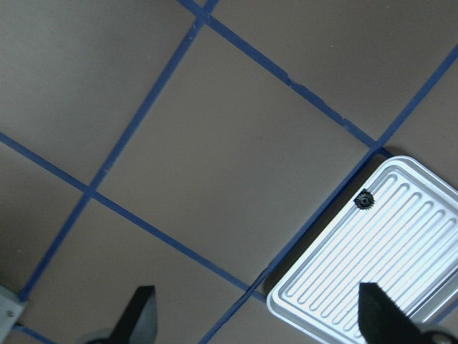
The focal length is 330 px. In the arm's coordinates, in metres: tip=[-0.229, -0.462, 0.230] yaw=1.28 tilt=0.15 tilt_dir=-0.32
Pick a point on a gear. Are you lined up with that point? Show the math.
Gear: at (365, 201)
Where the gripper would land: (241, 169)
Offset right in the image ≈ 0.143 m
Offset up in the image ≈ -0.039 m
Image right, in the arm's axes = (cos(yaw), sin(yaw)) = (cos(1.28), sin(1.28)) = (0.287, 0.958)
Image up, in the arm's axes = (-sin(yaw), cos(yaw)) = (-0.958, 0.287)
Move = offset right · image right + offset up · image up = 0.143 · (0.287, 0.958) + (-0.039) · (-0.958, 0.287) = (0.078, 0.126) m
Goal = tip + move = (-0.229, -0.462) + (0.078, 0.126) = (-0.151, -0.336) m
Distance to move = √(0.078² + 0.126²) = 0.148 m
Lined up (within 0.02 m)? 0.148 ≥ 0.02, so no
